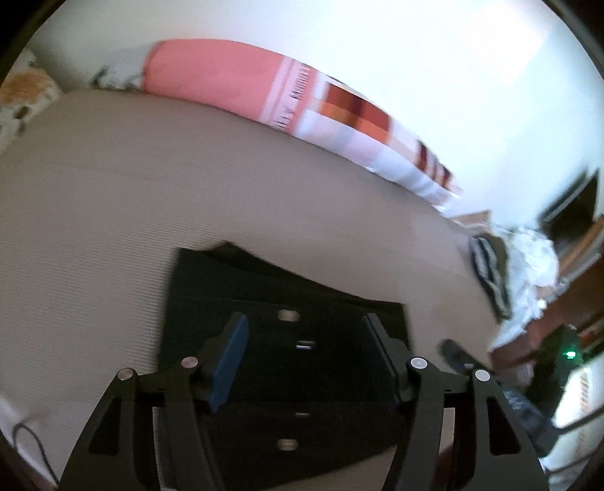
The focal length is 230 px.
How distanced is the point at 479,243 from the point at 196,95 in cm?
101.2

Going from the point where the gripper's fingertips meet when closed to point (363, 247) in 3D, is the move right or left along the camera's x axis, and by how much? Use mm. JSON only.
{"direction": "right", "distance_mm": 102}

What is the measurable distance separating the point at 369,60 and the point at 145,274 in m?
0.58

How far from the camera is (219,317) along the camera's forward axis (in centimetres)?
19.4

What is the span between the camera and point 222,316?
0.640 feet

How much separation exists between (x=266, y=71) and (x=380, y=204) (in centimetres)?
37.4

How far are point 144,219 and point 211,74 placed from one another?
331 millimetres

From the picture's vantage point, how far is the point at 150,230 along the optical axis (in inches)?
8.85

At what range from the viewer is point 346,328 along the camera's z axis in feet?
0.78

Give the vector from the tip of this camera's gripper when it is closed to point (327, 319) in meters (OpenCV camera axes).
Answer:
(0.026, 0.031, 0.102)

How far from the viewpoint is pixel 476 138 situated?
0.51 m

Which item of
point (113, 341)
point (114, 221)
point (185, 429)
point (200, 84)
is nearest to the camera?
point (185, 429)

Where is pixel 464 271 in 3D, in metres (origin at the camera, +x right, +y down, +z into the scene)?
(0.485, 0.048, 0.573)

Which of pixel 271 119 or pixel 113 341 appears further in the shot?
pixel 271 119

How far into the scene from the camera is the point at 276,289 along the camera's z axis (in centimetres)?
22.9

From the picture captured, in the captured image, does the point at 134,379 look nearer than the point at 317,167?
Yes

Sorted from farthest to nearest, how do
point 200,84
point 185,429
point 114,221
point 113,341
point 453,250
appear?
point 453,250 > point 200,84 > point 114,221 > point 113,341 > point 185,429

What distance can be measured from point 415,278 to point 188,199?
412mm

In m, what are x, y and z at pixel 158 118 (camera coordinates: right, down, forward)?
(-0.266, -0.251, 0.312)

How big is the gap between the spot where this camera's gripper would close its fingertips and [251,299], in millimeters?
97

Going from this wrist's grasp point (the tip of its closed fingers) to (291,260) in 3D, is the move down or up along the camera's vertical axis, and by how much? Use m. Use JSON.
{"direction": "up", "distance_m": 0.029}

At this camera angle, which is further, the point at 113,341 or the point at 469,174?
the point at 469,174

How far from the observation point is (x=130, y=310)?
0.578 feet

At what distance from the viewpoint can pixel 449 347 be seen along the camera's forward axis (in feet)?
0.59

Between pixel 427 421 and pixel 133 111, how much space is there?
0.54m

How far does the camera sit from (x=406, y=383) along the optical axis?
0.07 metres

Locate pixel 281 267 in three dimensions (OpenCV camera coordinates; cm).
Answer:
(-2.6, 1.6, 28.6)
